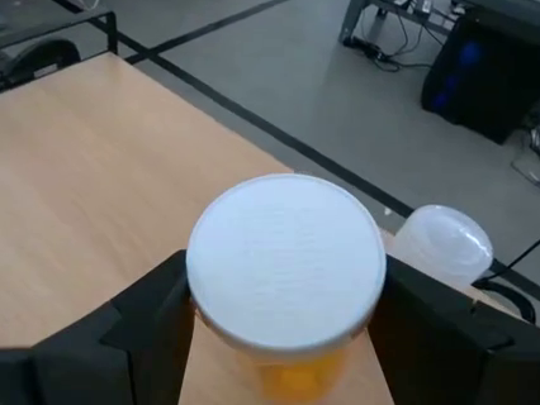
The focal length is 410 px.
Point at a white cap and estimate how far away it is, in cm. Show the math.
Pixel: (285, 260)
Opposite edges: (186, 263), (384, 263)
Apparent size = 384 - 186 = 198 px
Physical size ≈ 4.3 cm
Distance = focal length × physical size / apparent size = 410 × 4.3 / 198 = 8.9 cm
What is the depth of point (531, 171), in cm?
193.1
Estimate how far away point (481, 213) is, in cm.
169.8
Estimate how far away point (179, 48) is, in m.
2.25
